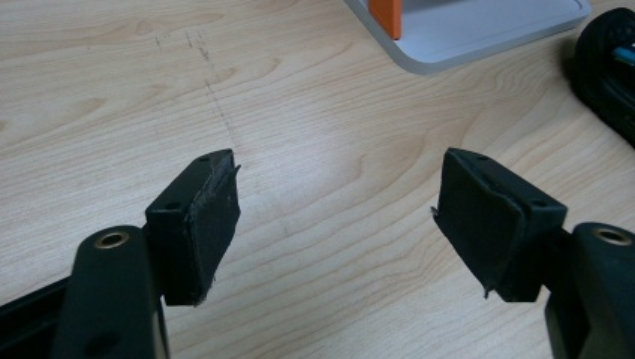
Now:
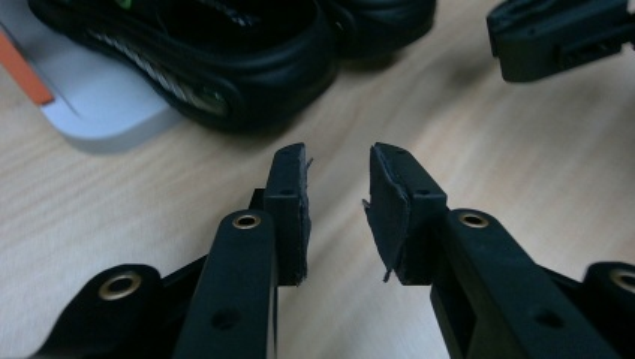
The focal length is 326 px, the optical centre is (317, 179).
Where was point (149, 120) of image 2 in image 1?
[441, 61]
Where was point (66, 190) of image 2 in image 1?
[399, 84]
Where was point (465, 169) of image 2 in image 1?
[609, 136]
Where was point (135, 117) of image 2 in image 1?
[436, 57]
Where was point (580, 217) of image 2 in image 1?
out of view
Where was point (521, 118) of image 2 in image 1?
out of view
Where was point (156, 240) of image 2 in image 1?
[446, 119]
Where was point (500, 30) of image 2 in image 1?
moved
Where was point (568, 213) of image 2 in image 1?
out of view
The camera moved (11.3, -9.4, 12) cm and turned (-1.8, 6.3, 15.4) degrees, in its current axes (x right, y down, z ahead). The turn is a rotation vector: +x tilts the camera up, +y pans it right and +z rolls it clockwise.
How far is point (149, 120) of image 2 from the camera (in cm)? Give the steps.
In image 1: (441, 61)
Lens distortion: small
With the camera's turn undone = (441, 61) rotated by (1.8, -6.3, -15.4) degrees = (367, 29)
Shift in x = 367 - 149 = 218 px
Pixels from centre = 367 - 317 = 50 px
Depth = (focal length * move right - pixels from centre * move ahead) / shift = (326 * 11.3 - 50 * 12) / 218 = (3683.8 - 600) / 218 = 3083.8 / 218 = 14.1 cm
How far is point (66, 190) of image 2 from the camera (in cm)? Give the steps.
In image 1: (399, 84)
Lens distortion: small
With the camera's turn undone = (399, 84) rotated by (1.8, -6.3, -15.4) degrees = (334, 61)
Shift in x = 334 - 66 = 268 px
Pixels from centre = 334 - 317 = 17 px
Depth = (focal length * move right - pixels from centre * move ahead) / shift = (326 * 11.3 - 17 * 12) / 268 = (3683.8 - 204) / 268 = 3479.8 / 268 = 13.0 cm
